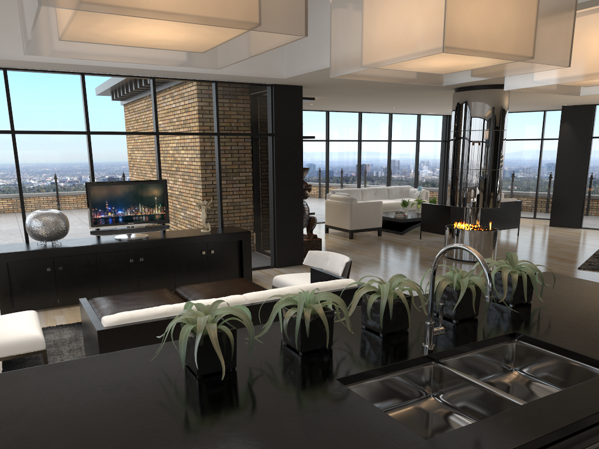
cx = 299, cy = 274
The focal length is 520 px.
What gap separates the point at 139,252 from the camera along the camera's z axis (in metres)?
6.39

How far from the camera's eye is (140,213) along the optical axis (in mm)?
6513

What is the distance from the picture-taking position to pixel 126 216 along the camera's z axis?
21.1ft

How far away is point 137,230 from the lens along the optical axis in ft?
21.5

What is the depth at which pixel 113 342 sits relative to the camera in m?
3.17

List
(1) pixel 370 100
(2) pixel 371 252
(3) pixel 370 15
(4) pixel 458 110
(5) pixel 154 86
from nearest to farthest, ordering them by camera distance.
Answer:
(3) pixel 370 15 → (5) pixel 154 86 → (4) pixel 458 110 → (2) pixel 371 252 → (1) pixel 370 100

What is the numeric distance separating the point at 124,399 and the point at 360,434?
0.72 m

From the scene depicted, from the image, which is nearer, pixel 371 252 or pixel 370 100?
pixel 371 252

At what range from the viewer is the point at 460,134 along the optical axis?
812 centimetres

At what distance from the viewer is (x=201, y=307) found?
1792 millimetres

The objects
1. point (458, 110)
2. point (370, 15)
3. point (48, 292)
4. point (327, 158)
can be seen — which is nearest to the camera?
point (370, 15)

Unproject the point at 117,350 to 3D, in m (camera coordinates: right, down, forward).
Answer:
(-1.13, 0.47, 3.19)

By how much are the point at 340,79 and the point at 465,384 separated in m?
6.12

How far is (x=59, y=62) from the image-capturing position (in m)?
5.61

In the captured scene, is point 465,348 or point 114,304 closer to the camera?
point 465,348

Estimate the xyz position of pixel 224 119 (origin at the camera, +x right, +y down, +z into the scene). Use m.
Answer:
(-1.06, -2.19, 7.31)

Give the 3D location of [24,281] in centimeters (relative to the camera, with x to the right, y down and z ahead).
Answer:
(-309, 9, 582)

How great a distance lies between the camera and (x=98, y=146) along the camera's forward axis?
6.57 meters

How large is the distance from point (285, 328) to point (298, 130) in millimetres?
6398

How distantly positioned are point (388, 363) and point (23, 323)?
3.47 metres

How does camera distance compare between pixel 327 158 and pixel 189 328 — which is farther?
pixel 327 158

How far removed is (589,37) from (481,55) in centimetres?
79

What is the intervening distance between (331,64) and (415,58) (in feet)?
1.41
